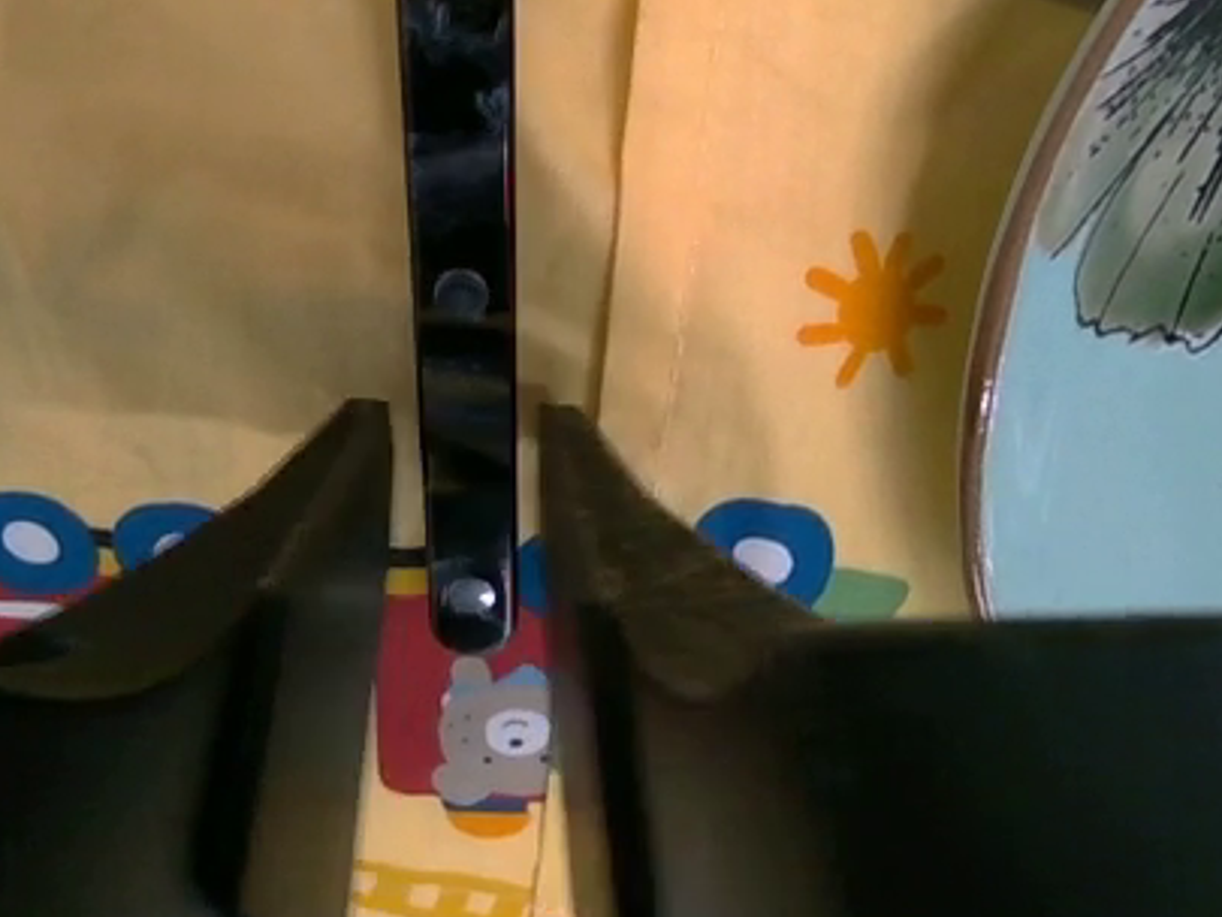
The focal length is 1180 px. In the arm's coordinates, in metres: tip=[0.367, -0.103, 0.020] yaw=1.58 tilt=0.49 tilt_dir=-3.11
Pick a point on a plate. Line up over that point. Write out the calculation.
Plate: at (1217, 363)
Where the gripper would land: (460, 425)
Gap right in the image ≈ 0.090 m
Gap up in the image ≈ 0.011 m
Image right, in the arm's axes = (cos(yaw), sin(yaw)) = (cos(1.58), sin(1.58)) = (-0.009, 1.000)
Image up, in the arm's axes = (-sin(yaw), cos(yaw)) = (-1.000, -0.009)
Move = gap right × image right + gap up × image up = 0.090 × (-0.009, 1.000) + 0.011 × (-1.000, -0.009) = (-0.012, 0.090) m
Goal = tip + move = (0.367, -0.103) + (-0.012, 0.090) = (0.355, -0.013) m
Length of the move = √((-0.012)² + 0.090²) = 0.091 m
Lined up before moving (within 0.02 m)? 0.091 ≥ 0.02, so no
